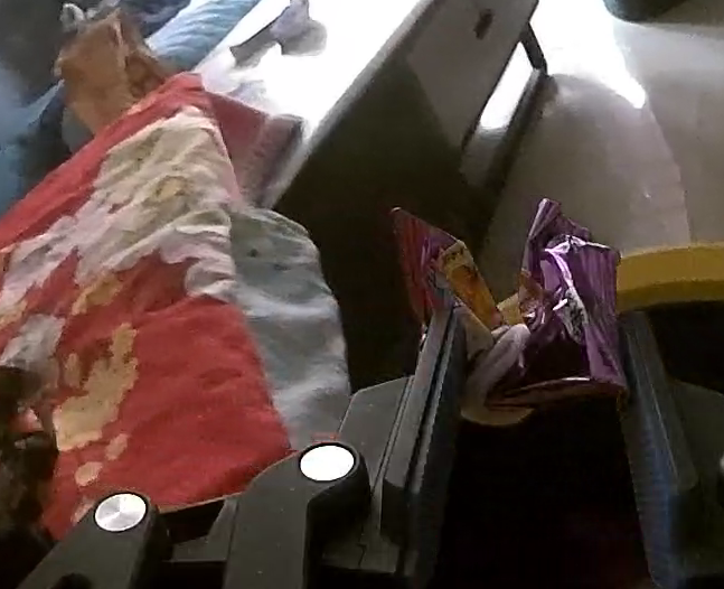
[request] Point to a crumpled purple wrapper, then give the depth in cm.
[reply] (562,314), 11.4 centimetres
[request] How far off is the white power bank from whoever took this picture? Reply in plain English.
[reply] I can't find the white power bank in this picture.
